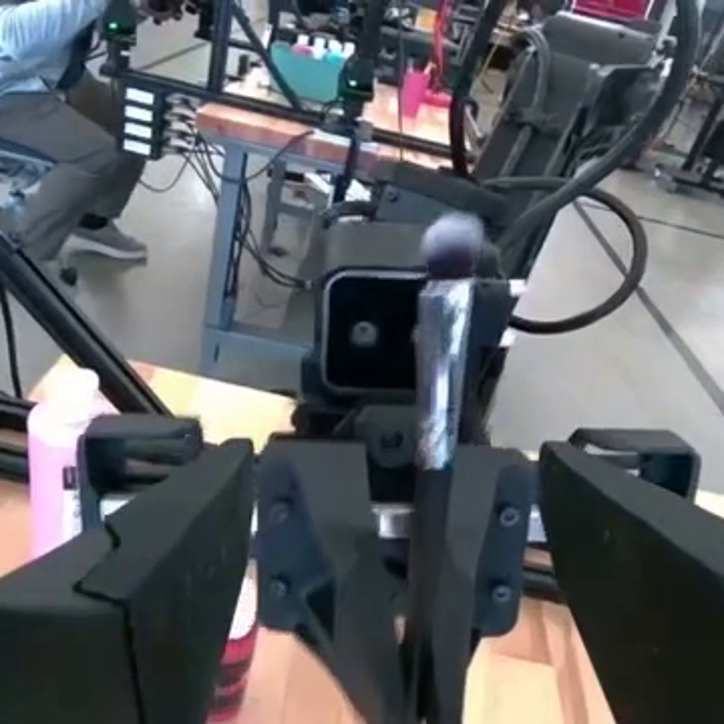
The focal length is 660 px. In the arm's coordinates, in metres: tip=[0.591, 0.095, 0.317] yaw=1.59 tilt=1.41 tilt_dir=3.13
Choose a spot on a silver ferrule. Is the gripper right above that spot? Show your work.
Silver ferrule: at (447, 294)
Going straight down, the gripper lands at: (406, 467)
Error right in the picture ≈ -0.001 m
Error up in the picture ≈ 0.003 m
Picture right, in the arm's axes = (cos(yaw), sin(yaw)) = (cos(1.59), sin(1.59)) = (-0.019, 1.000)
Picture up, in the arm's axes = (-sin(yaw), cos(yaw)) = (-1.000, -0.019)
Move = error right · picture right + error up · picture up = -0.001 · (-0.019, 1.000) + 0.003 · (-1.000, -0.019) = (-0.003, -0.001) m
Goal = tip + move = (0.591, 0.095) + (-0.003, -0.001) = (0.588, 0.094) m
Distance to move = √((-0.003)² + (-0.001)²) = 0.003 m
Lined up (within 0.02 m)? 0.003 < 0.02, so yes
